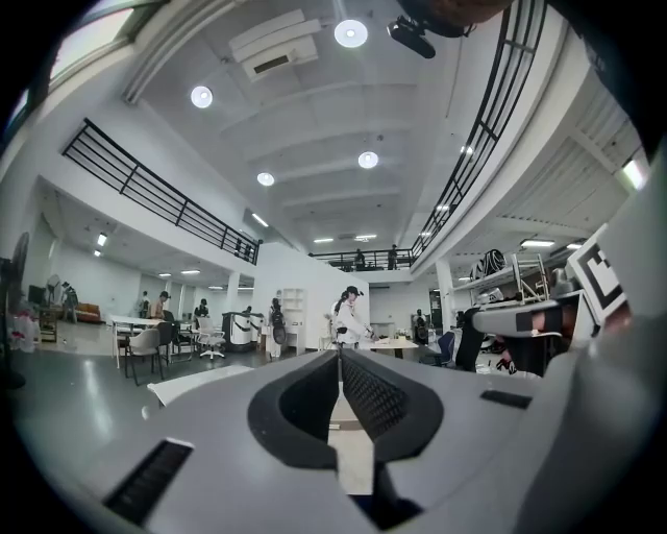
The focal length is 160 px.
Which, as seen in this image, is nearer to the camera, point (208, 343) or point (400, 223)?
point (208, 343)

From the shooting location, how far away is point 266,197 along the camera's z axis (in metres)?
5.942

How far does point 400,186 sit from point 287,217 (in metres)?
5.404

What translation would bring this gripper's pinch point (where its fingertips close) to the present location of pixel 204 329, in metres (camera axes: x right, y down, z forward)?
(-2.886, 1.284, 2.663)

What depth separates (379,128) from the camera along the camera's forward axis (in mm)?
3497

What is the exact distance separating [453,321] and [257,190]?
24.770ft

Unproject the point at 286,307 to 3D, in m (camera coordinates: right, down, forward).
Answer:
(-1.475, 1.171, 4.613)

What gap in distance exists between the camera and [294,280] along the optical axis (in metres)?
4.851

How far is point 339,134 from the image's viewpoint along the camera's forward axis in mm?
3752

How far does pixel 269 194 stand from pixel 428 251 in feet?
20.749

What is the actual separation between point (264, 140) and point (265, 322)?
5.701m

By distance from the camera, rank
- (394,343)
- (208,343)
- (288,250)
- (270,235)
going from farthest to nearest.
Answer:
(270,235) → (288,250) → (208,343) → (394,343)

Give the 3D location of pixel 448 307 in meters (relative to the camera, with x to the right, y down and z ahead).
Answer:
(2.575, 0.859, 3.017)

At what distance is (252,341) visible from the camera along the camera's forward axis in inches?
157.93

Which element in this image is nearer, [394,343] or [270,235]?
[394,343]

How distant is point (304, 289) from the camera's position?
4715 mm

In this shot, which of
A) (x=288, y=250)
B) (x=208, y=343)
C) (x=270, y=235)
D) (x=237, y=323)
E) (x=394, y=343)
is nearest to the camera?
(x=394, y=343)

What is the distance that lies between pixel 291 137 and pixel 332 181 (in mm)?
2215

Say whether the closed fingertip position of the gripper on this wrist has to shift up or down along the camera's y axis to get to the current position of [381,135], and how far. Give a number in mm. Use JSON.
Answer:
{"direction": "up", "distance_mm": 3814}

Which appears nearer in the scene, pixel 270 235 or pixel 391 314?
pixel 391 314

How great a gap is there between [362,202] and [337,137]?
302.4 centimetres

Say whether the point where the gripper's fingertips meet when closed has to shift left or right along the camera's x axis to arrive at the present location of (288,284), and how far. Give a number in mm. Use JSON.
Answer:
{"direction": "left", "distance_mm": 1471}

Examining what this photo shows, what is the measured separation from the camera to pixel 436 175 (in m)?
4.625

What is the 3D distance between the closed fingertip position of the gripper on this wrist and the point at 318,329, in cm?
463.4

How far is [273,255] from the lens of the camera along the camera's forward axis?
529.6cm

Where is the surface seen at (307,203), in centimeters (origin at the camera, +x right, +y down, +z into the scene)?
(-117.0, -291.1, 662.7)

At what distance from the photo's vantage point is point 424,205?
6.130 metres
